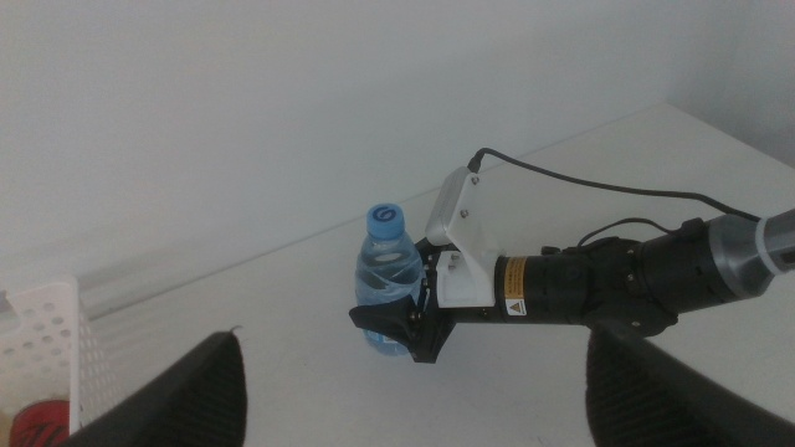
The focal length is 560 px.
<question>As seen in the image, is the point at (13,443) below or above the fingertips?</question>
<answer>below</answer>
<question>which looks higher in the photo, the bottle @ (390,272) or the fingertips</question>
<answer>the bottle @ (390,272)</answer>
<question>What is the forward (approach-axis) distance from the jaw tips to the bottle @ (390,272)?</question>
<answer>approx. 33.5 centimeters</answer>
